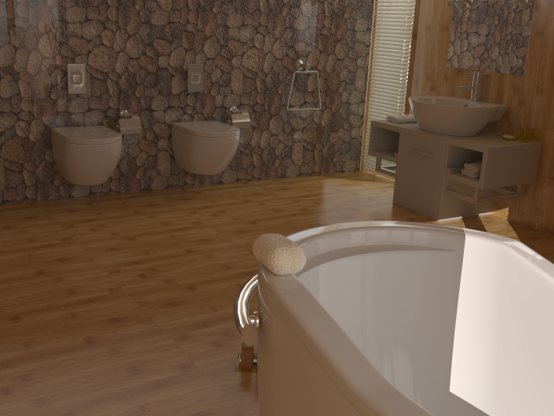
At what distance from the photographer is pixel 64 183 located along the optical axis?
475 centimetres

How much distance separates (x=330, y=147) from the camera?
590 cm

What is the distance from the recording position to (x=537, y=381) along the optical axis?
1.95 meters

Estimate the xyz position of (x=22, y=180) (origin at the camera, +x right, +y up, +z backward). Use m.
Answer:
(-1.72, 0.18, -4.59)

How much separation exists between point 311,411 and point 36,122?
3.60 meters

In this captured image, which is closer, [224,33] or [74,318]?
[74,318]

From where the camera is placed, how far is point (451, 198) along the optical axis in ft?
15.5

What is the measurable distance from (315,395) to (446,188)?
3.38 m

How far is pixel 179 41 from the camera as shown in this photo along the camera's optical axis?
4.93 metres

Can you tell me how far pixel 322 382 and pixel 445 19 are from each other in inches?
167

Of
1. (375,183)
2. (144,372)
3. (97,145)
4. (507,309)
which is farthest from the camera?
(375,183)

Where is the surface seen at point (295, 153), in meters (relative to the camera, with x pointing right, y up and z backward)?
(0.15, 0.45, -5.72)

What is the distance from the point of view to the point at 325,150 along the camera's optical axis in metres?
5.88

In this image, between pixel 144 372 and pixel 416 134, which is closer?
pixel 144 372

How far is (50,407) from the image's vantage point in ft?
7.53

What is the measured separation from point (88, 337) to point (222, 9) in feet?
9.92

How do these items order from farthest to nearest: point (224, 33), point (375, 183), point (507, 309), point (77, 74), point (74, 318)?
point (375, 183), point (224, 33), point (77, 74), point (74, 318), point (507, 309)

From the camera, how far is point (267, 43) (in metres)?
5.32

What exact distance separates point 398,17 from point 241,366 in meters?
3.82

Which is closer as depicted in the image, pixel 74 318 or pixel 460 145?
pixel 74 318

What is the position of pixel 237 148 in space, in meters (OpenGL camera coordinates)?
(-0.29, 0.43, -4.94)

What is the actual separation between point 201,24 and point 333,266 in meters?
3.37

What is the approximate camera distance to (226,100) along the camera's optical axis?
5255 millimetres
